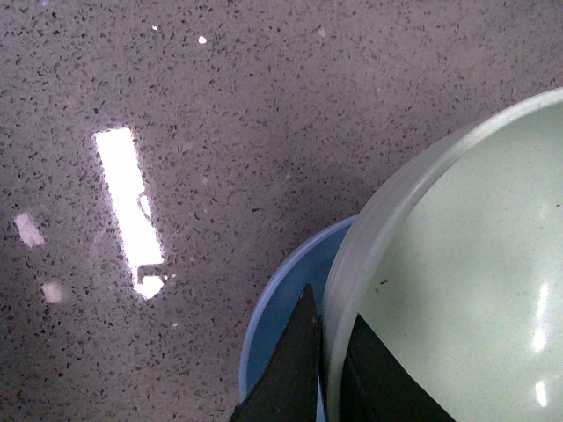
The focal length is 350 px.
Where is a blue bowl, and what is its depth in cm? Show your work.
Position in the image: (303, 259)
Edge pixels: (239, 369), (354, 216)
Apparent span = √((354 - 239)² + (369 - 216)²) = 191 px
True span ≈ 7.2 cm
Distance = focal length × true span / apparent span = 350 × 7.2 / 191 = 13.2 cm
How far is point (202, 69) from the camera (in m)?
0.176
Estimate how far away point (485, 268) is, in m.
0.133
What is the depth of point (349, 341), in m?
0.075
